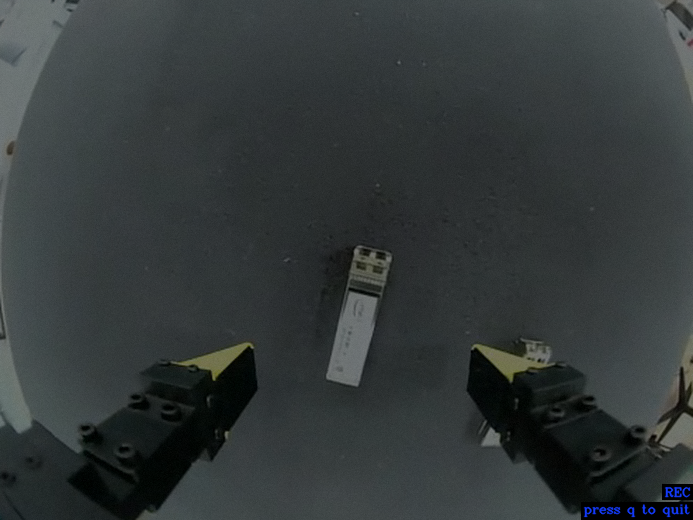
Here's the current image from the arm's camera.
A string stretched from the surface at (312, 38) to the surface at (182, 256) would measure 4.9 in.
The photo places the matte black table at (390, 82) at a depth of 4.5 in.
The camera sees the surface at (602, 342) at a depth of 4.3 in.
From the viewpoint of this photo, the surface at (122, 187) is 5.2 in away.
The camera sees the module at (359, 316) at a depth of 4.5 in.
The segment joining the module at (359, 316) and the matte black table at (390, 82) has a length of 4.0 in.
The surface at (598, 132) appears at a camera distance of 4.0 in.
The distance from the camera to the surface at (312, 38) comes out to 4.6 in.
